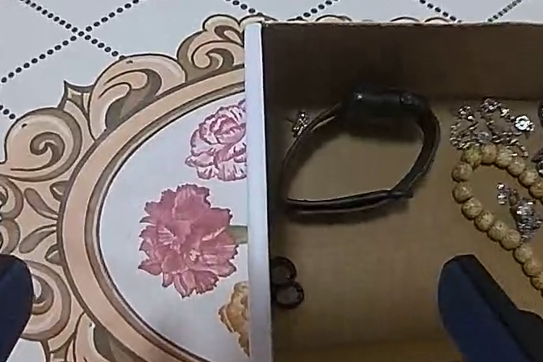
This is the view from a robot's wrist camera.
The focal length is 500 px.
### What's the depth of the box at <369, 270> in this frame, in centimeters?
Approximately 20.4cm.

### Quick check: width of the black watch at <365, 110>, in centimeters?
Approximately 6.7cm.

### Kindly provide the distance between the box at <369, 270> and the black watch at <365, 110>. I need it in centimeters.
Approximately 7.0cm.

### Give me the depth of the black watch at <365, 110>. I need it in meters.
Approximately 0.203m.

